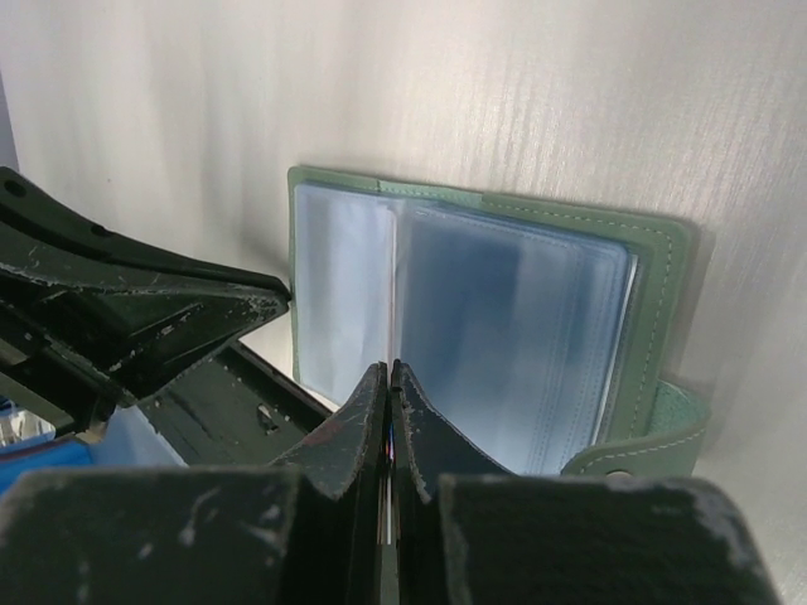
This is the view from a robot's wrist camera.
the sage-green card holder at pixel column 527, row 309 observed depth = 6 in
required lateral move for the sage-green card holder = right
